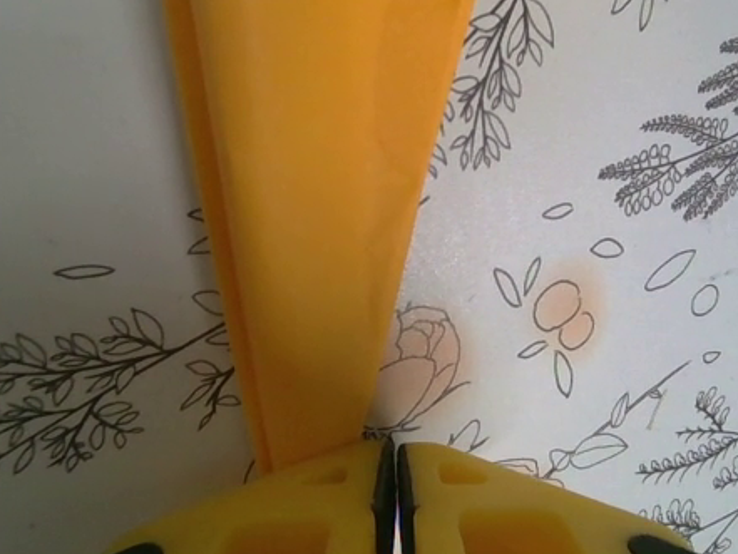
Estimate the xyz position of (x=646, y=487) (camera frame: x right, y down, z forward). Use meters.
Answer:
(0.051, 0.039, 0.121)

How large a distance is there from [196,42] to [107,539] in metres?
0.061

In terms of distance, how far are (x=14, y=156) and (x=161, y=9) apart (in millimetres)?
22

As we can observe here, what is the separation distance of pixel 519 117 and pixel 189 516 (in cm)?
6.4

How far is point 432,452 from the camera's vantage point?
0.280 ft

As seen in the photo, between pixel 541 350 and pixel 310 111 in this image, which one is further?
pixel 541 350

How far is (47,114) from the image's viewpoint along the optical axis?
0.067 metres

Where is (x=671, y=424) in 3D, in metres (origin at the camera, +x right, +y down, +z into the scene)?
(0.055, 0.027, 0.119)

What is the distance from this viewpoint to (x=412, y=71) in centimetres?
7.8

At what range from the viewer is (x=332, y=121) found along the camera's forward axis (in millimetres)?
76

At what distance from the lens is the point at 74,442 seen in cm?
7.8

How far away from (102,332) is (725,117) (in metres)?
0.098

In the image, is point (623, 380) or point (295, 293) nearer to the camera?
point (295, 293)

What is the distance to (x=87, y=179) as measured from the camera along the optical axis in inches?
2.76

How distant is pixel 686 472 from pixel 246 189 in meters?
0.101

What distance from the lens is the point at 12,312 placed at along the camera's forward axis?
0.234 feet

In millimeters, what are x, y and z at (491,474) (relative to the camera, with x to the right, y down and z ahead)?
(15, 23, 79)

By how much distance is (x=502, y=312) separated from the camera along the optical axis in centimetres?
9.6

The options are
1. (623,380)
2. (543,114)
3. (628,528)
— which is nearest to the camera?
(628,528)

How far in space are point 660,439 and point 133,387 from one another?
0.300 feet

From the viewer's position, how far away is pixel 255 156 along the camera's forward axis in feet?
0.241

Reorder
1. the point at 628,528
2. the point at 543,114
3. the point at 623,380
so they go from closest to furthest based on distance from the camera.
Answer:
the point at 628,528 → the point at 543,114 → the point at 623,380

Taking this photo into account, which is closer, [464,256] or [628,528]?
[628,528]
